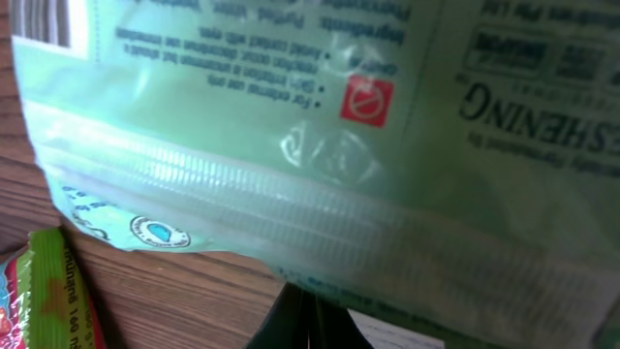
### Compute the depth of the spot at pixel (48, 320) in camera coordinates. I need it in mm.
132

### Find out if the spot at pixel (72, 238) is farther than 300 mm from the camera
Reply YES or NO.
NO

### Say which is nearer to the lens: the spot at pixel (199, 273) or the spot at pixel (132, 315).
spot at pixel (199, 273)

### Distance between the spot at pixel (44, 220) and the spot at pixel (132, 315) please
I need it in mm.
60

### Compare the spot at pixel (196, 320) with the spot at pixel (131, 321): which one is closer to the camera?
spot at pixel (196, 320)

